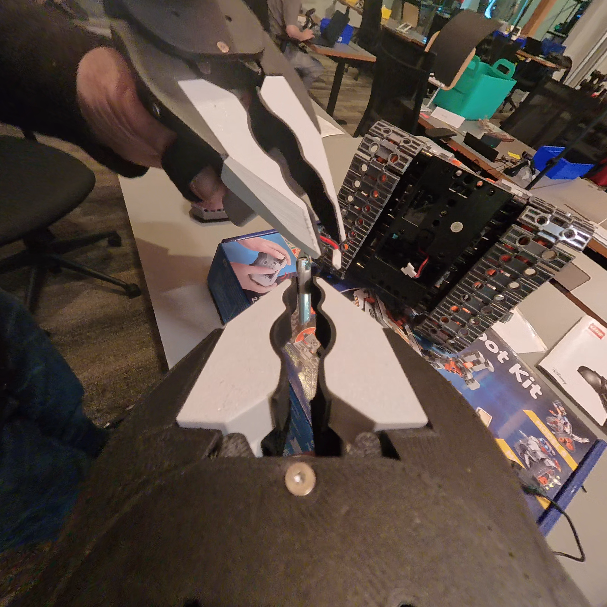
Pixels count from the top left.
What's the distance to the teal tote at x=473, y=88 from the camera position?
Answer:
roughly 1.758 m
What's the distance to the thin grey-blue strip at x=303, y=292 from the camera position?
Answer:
roughly 0.140 m
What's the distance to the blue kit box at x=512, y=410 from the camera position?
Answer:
roughly 0.213 m
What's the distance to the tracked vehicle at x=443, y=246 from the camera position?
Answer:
roughly 0.192 m
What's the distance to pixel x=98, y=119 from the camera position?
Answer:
roughly 0.161 m
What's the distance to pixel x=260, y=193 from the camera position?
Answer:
roughly 0.125 m
